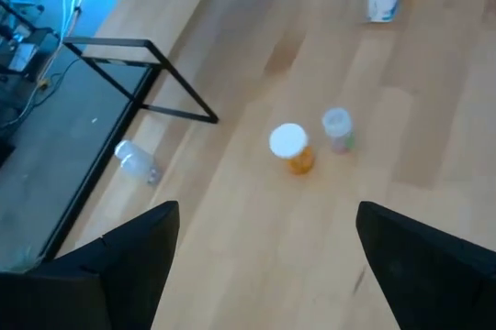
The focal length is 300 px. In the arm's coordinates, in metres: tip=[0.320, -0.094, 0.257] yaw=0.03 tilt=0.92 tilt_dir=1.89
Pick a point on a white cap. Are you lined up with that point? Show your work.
White cap: pixel (288, 137)
Spot straight below the gripper: (334, 296)
Error right in the picture ~ -0.021 m
Error up in the picture ~ 0.171 m
Picture right, in the arm's axes = (cos(yaw), sin(yaw)) = (cos(0.03), sin(0.03)) = (1.000, 0.030)
Picture up, in the arm's axes = (-sin(yaw), cos(yaw)) = (-0.030, 1.000)
Move = error right * picture right + error up * picture up = -0.021 * (1.000, 0.030) + 0.171 * (-0.030, 1.000) = (-0.026, 0.170) m
Target = tip + move = (0.320, -0.094) + (-0.026, 0.170) = (0.294, 0.076) m
Length of the move = sqrt((-0.026)**2 + 0.170**2) = 0.172 m
Lined up (within 0.02 m)? 0.172 >= 0.02, so no
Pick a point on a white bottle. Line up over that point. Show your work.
White bottle: pixel (138, 161)
Spot straight below the gripper: (334, 296)
Error right in the picture ~ -0.268 m
Error up in the picture ~ 0.205 m
Picture right, in the arm's axes = (cos(yaw), sin(yaw)) = (cos(0.03), sin(0.03)) = (1.000, 0.030)
Picture up, in the arm's axes = (-sin(yaw), cos(yaw)) = (-0.030, 1.000)
Move = error right * picture right + error up * picture up = -0.268 * (1.000, 0.030) + 0.205 * (-0.030, 1.000) = (-0.274, 0.197) m
Target = tip + move = (0.320, -0.094) + (-0.274, 0.197) = (0.046, 0.103) m
Length of the move = sqrt((-0.274)**2 + 0.197**2) = 0.337 m
Lined up before the move (within 0.02 m)? 0.337 >= 0.02, so no
